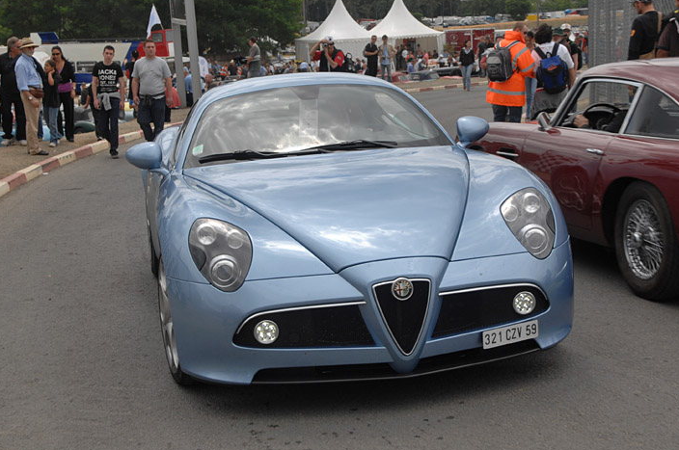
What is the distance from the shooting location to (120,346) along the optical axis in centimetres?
499

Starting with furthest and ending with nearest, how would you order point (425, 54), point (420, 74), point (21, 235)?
point (425, 54) → point (420, 74) → point (21, 235)

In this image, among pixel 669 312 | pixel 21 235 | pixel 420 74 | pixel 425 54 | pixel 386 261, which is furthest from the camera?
pixel 425 54

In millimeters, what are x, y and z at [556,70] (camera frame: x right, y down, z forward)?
(2697, -1923, 11167)

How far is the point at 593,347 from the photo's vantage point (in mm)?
4540

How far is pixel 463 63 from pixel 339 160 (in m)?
25.5

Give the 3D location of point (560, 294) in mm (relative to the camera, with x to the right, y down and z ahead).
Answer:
(994, 312, 4029)

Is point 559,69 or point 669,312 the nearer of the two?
point 669,312

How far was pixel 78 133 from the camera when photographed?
2224 cm

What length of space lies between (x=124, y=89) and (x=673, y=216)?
11576 mm

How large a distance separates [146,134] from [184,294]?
33.9 ft

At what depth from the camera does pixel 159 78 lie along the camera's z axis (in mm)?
13330

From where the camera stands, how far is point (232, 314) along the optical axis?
12.2 feet

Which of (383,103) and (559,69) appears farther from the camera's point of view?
(559,69)

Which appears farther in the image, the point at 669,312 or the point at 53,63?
the point at 53,63

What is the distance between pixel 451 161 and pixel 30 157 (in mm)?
11566

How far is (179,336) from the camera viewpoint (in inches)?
154

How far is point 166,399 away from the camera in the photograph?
13.5 feet

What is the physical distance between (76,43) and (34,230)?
6110 cm

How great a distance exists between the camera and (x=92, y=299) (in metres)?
6.05

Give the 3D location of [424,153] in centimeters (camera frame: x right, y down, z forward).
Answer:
(47, -39, 493)

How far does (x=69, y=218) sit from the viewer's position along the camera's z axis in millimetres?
9363

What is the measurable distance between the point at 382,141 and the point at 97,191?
6895mm
